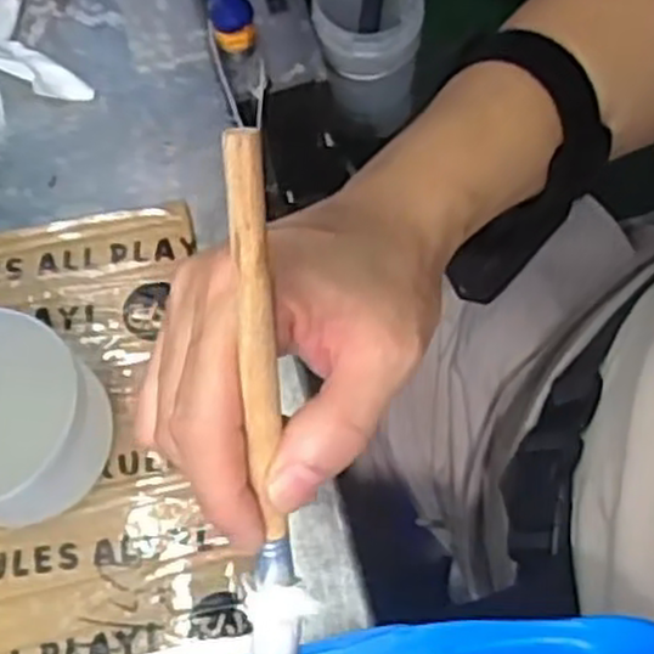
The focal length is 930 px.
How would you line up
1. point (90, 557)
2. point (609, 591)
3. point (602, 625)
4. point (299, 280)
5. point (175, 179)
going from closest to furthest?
point (299, 280)
point (602, 625)
point (609, 591)
point (90, 557)
point (175, 179)

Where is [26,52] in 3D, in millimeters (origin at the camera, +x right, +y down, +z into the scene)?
(-176, -160, 554)

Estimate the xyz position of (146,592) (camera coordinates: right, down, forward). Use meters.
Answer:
(-0.088, 0.129, 0.446)

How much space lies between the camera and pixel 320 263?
280 mm

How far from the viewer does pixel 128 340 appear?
0.49 metres

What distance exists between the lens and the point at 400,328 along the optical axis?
0.931 ft

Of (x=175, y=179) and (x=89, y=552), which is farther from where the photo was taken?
(x=175, y=179)

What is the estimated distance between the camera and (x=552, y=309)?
0.56 m

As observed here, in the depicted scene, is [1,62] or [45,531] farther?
[1,62]

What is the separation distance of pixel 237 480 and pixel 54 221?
29.1cm

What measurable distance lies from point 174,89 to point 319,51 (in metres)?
0.12

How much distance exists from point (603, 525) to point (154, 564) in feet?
0.70

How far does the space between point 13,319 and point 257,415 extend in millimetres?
201

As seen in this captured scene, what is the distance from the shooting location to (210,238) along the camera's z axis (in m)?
0.51

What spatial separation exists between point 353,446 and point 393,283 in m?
0.05

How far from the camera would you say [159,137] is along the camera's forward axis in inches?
21.21

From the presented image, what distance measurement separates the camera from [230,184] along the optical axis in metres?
0.24

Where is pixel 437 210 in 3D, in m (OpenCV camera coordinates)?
(0.038, -0.040, 0.322)

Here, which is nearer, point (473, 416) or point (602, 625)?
point (602, 625)

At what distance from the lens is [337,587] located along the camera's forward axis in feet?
1.47

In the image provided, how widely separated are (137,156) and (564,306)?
0.26m

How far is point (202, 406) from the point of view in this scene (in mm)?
264

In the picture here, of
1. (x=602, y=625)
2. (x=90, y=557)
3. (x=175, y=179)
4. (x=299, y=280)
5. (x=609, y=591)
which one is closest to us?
(x=299, y=280)
